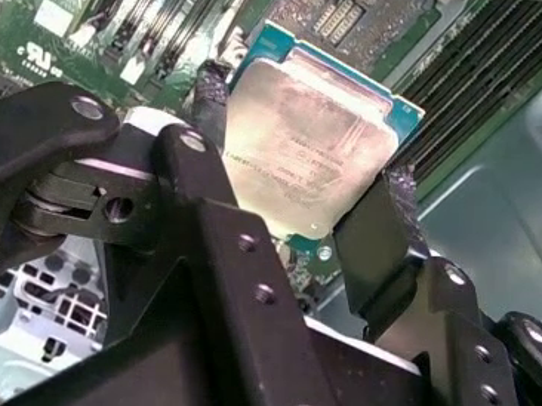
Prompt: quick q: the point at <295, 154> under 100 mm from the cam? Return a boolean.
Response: false

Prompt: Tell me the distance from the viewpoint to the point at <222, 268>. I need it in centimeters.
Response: 7.8 cm

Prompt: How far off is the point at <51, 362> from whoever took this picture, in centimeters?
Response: 23.8 cm

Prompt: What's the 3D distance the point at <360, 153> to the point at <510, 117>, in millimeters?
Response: 149 mm

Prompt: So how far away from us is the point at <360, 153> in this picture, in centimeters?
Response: 14.5 cm

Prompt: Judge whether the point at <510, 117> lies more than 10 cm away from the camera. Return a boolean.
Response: true

